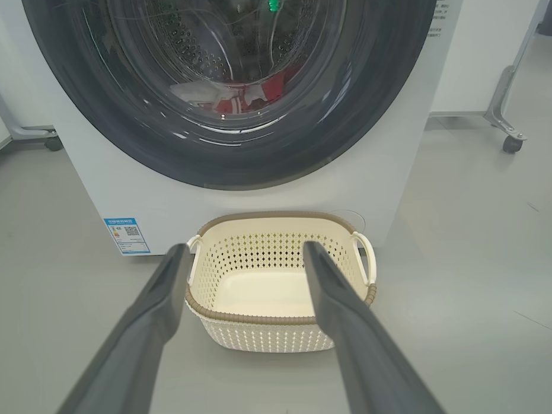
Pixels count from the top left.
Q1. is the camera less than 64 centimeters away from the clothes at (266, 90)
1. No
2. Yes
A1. 2

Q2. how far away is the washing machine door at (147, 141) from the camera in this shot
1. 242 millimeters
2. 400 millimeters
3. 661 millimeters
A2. 2

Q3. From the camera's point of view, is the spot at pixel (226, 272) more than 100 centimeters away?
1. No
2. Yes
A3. 1

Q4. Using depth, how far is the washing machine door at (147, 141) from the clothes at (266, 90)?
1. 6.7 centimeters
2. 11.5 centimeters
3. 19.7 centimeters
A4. 3

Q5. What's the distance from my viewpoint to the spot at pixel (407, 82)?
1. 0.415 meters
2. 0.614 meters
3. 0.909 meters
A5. 1

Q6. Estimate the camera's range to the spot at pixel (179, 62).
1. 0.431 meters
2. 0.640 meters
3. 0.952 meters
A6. 1

